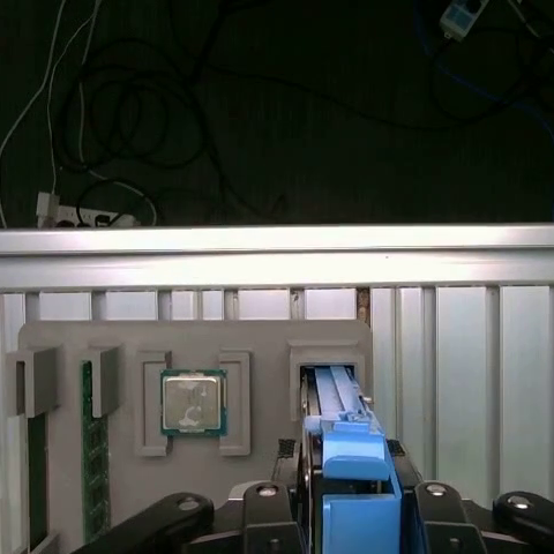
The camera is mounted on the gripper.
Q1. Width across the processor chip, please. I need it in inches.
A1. approximately 1.4 in

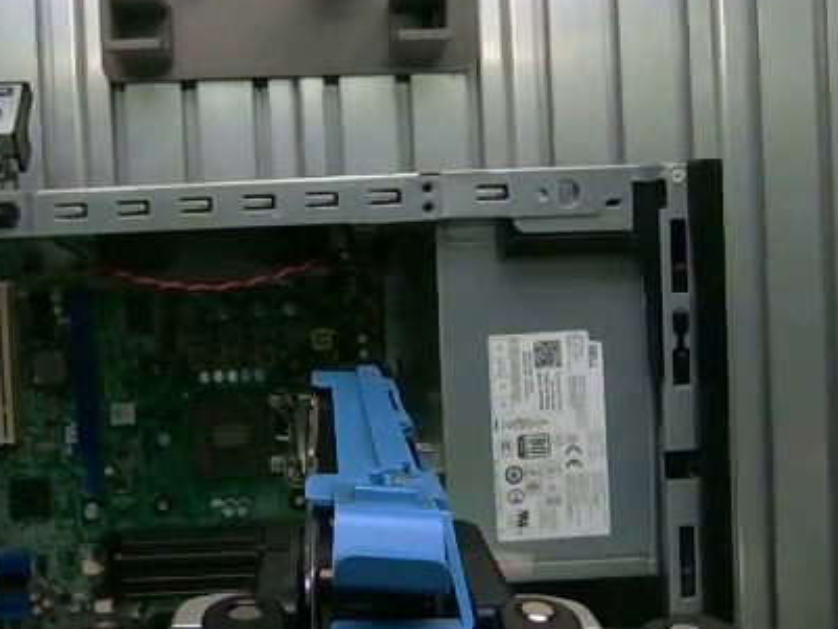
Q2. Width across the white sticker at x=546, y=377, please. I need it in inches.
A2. approximately 1.6 in

